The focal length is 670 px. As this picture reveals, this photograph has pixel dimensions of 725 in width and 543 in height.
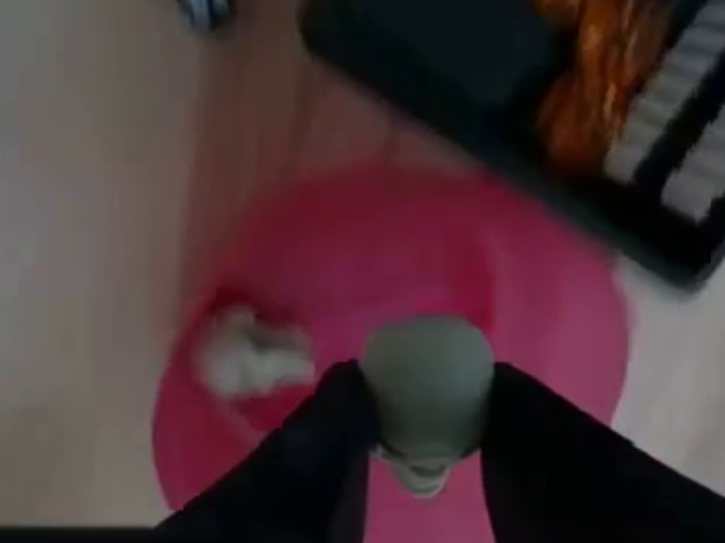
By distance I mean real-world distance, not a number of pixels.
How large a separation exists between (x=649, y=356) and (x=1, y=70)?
0.22m

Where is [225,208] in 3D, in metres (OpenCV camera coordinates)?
(-0.035, -0.016, 0.173)

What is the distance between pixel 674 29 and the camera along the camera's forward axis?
0.17 meters

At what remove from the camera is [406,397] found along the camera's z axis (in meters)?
0.09

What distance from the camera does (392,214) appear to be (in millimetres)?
171

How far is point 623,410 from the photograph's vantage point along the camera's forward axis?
0.25 meters

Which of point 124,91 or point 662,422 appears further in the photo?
point 662,422

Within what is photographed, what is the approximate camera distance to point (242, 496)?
6.3 cm

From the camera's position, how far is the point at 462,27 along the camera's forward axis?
169 millimetres

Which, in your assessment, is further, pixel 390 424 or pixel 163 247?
pixel 163 247

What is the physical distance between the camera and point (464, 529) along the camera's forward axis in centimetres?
18.4

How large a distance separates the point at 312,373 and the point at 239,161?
0.189 feet

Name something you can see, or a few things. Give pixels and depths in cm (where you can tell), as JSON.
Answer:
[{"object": "pink bowl", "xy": [555, 313]}, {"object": "pale skull trinket", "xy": [425, 391], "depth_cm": 9.0}]

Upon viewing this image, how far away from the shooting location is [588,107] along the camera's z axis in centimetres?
16.8

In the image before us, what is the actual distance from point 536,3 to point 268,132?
0.245 feet

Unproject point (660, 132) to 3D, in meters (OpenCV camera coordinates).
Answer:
(0.073, -0.034, 0.164)

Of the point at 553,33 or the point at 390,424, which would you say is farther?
the point at 553,33

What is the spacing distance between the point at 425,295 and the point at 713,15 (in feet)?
0.33
